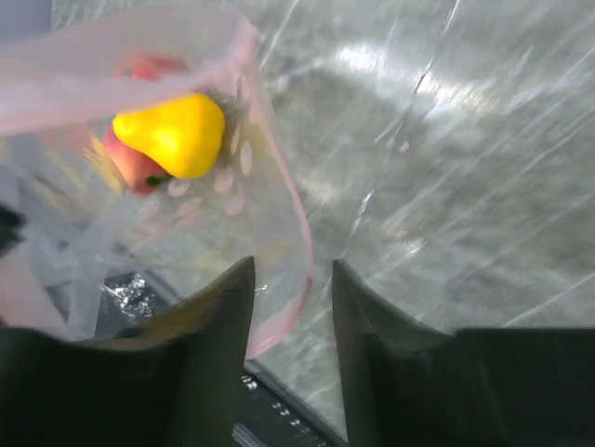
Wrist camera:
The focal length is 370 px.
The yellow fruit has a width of 0.08 m.
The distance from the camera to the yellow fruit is 0.30 m.
